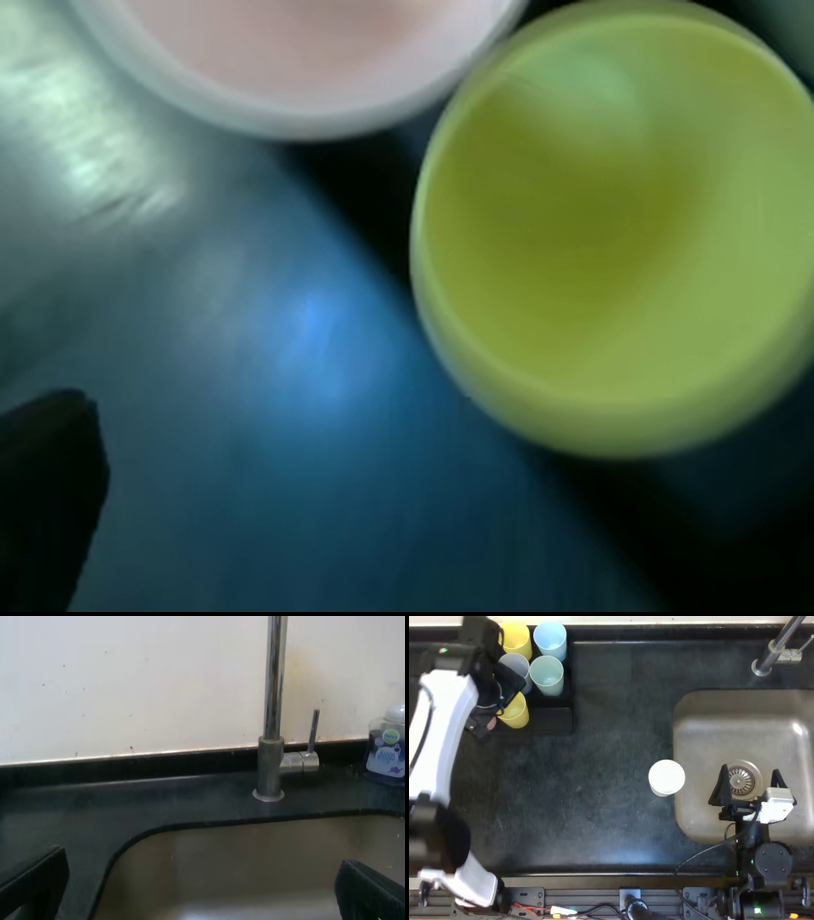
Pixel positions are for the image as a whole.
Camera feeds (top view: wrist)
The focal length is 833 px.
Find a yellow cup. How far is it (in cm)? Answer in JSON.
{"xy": [633, 229], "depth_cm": 16.2}
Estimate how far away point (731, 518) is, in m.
0.25
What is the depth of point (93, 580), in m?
0.24
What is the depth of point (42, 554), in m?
0.09
